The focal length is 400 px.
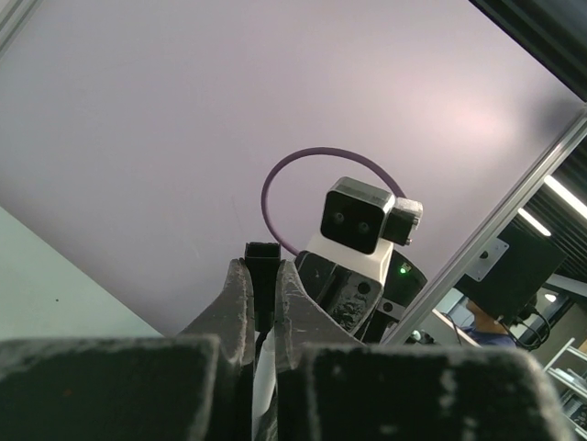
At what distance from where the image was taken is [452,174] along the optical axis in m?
0.85

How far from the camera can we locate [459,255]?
0.85 meters

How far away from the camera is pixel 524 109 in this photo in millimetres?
845

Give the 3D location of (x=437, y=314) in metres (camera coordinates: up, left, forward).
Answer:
(-0.222, -0.340, 0.949)

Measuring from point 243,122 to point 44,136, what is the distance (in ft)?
1.36

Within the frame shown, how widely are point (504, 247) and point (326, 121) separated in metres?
0.53

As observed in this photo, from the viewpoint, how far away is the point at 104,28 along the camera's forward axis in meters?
0.78

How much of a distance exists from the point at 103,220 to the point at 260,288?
78.4cm

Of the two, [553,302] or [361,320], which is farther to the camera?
[553,302]

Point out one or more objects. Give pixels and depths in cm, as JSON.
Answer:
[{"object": "pen cap", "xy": [263, 252], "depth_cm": 14.0}]

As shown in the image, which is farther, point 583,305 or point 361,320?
point 583,305

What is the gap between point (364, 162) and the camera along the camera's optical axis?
2.700ft

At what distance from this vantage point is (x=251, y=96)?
2.663 feet

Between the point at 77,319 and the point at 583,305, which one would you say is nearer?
the point at 77,319

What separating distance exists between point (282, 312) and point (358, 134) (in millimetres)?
774

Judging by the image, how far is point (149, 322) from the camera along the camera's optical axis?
2.732 ft

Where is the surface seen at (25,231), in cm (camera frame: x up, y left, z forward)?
(-2.2, 52.6, 74.1)

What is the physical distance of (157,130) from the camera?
805mm
